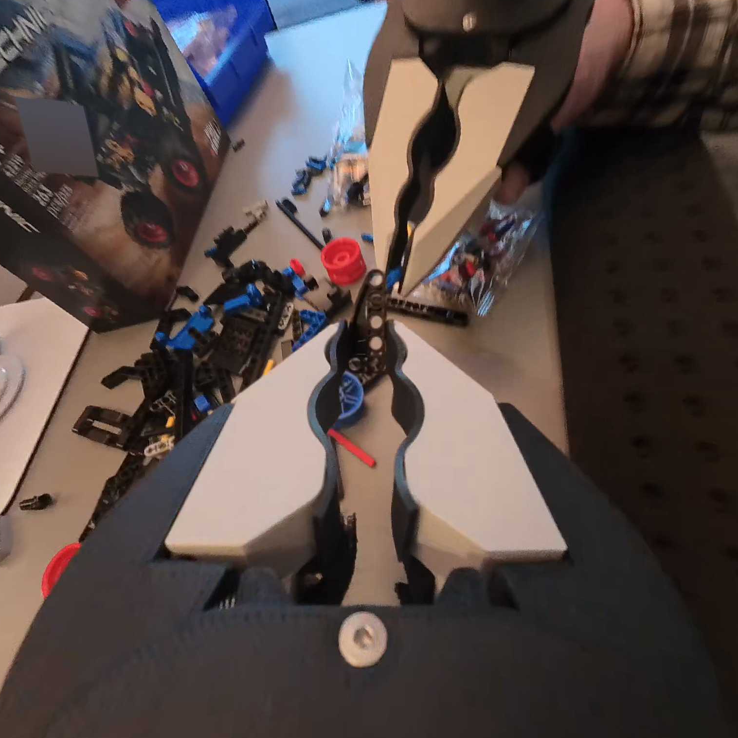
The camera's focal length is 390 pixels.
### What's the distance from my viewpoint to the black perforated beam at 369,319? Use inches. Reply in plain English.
From the viewpoint of this photo, the black perforated beam at 369,319 is 5.8 in away.

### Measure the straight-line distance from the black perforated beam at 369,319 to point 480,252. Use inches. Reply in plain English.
Taking depth into account, the black perforated beam at 369,319 and point 480,252 are 6.3 in apart.

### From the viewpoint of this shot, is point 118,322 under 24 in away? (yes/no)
yes

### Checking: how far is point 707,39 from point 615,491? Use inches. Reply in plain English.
Point 707,39 and point 615,491 sit about 10.4 in from each other.

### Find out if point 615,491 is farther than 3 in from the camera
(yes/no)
yes

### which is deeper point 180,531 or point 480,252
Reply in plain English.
When point 180,531 and point 480,252 are compared by camera distance, the farther is point 480,252.

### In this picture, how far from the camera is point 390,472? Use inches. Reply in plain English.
Point 390,472 has a depth from the camera of 8.8 in.

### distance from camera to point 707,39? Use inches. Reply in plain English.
In this image, the depth of point 707,39 is roughly 8.9 in.

